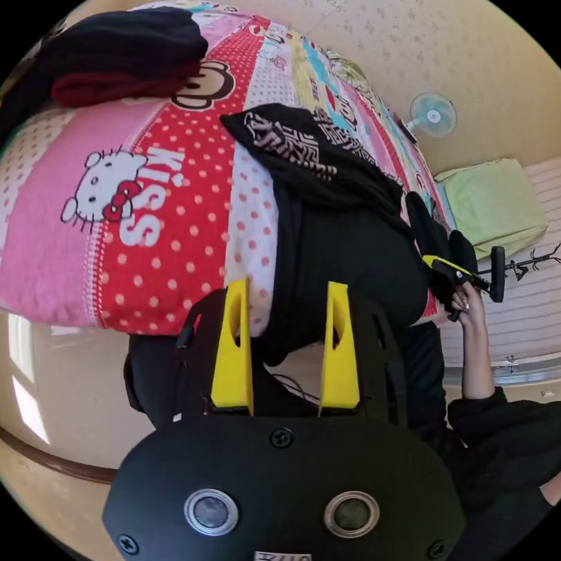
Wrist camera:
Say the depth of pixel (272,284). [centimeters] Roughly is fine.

22 centimeters from the camera.

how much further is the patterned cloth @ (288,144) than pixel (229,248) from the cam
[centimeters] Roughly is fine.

3 centimeters, approximately.

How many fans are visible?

Just one fan.

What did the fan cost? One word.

Unknown

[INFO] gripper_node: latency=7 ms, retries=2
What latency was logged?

7 ms

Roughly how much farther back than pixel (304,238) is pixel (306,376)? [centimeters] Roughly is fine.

It's 84 centimeters deeper.

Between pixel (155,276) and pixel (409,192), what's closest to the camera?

The closer one is pixel (155,276).

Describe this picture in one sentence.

A gripper with yellow fingers faces a bed with a colorful cartoon-print cover and dark clothes on it, while a person in black holds another gripper at the right.

